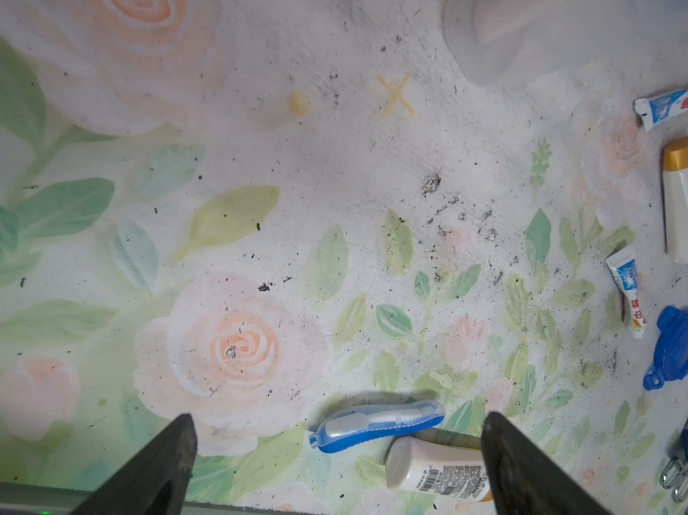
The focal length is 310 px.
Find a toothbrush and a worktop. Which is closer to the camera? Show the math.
Toothbrush: pixel (376, 422), depth ≈ 22.3 cm
Worktop: pixel (244, 204), depth ≈ 17.5 cm
Depths: 17.5 < 22.3
Closer: worktop
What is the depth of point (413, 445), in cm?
23.5
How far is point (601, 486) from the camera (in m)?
0.397
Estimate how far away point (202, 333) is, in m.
0.180
